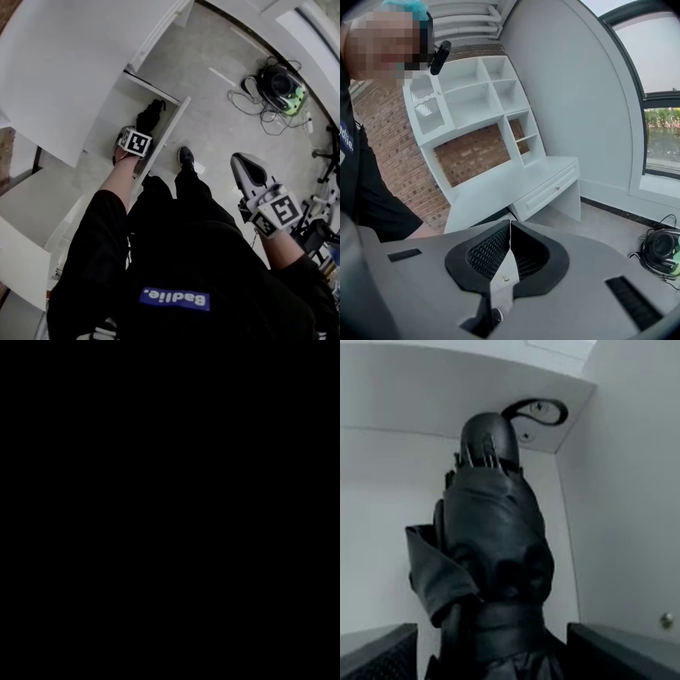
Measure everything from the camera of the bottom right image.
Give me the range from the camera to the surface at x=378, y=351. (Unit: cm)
13 centimetres
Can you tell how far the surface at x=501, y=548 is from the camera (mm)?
101 millimetres
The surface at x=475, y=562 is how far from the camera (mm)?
99 millimetres
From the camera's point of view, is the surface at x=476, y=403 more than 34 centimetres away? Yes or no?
no
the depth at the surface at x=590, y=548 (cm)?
17 centimetres
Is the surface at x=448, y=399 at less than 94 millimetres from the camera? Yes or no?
no
